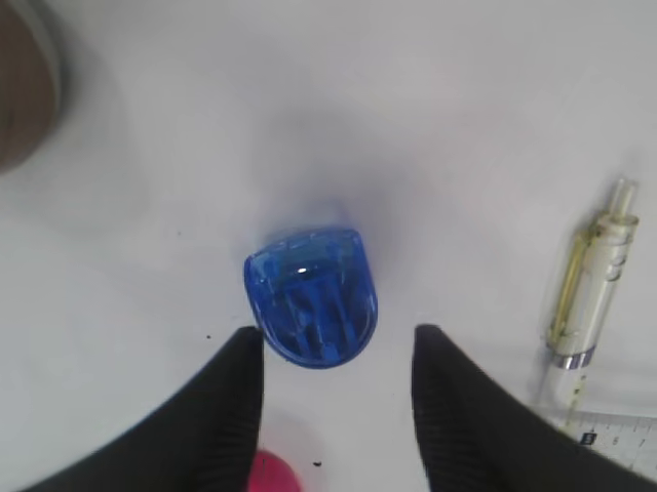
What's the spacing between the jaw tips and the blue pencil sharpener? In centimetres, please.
2.9
